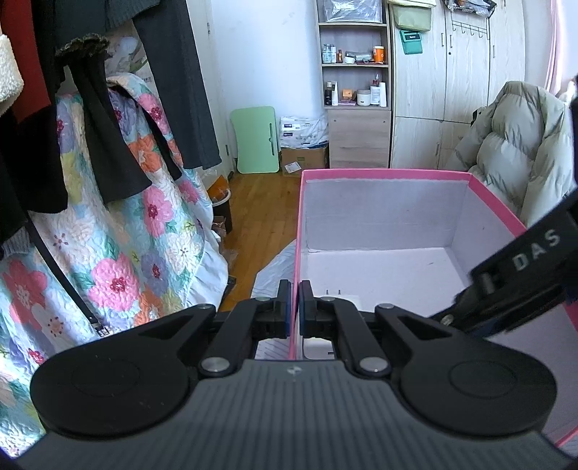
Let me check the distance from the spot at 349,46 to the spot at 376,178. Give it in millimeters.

The distance is about 1899 millimeters.

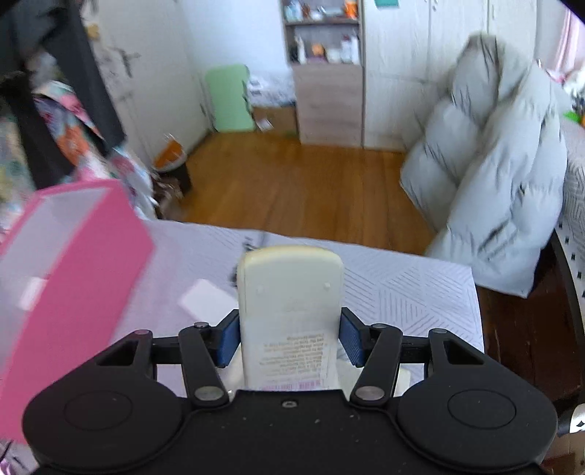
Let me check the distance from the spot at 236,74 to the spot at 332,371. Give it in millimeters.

The distance is about 2340 millimeters.

